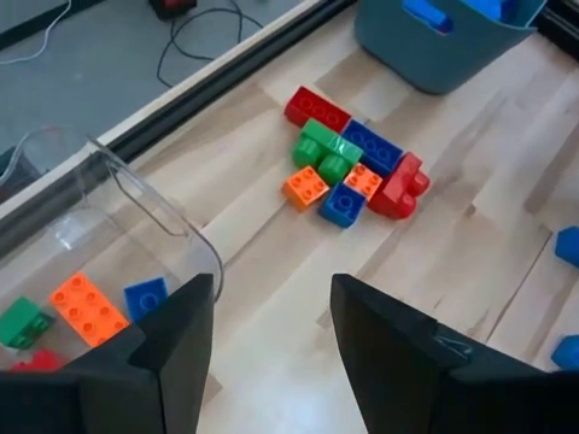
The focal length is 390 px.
To line the gripper up with the small blue block located at [577, 355], it should move 29.7 cm to the right and 18.0 cm down.
To line the gripper up with the green block located at [16, 329], it should move 16.7 cm to the left and 11.0 cm down.
To line the gripper up with the orange block located at [81, 303], it should move 13.2 cm to the left and 10.7 cm down.
To line the gripper up with the red block located at [309, 106], it should move 6.3 cm to the right and 2.8 cm up.
Projected onto the approach axis, the distance from the fingertips to the green block located at [16, 329] comes to 13.2 cm.
